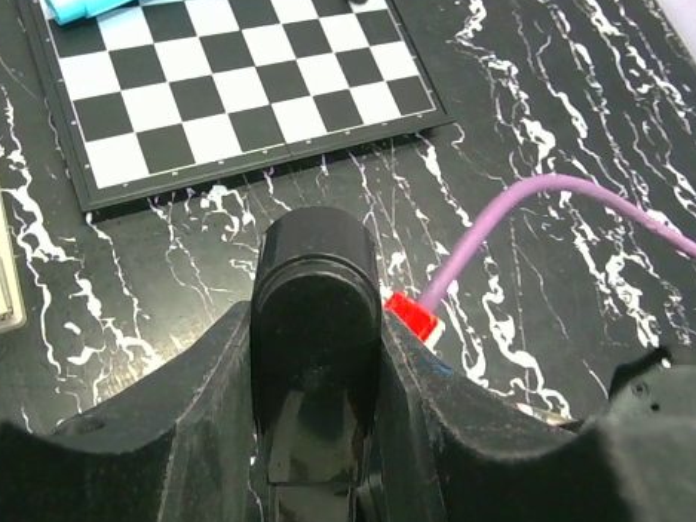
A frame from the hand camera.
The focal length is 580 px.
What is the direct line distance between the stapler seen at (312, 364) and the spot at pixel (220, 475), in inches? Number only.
1.5
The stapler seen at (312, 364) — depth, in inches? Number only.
5.0
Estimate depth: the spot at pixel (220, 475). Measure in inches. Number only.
3.8
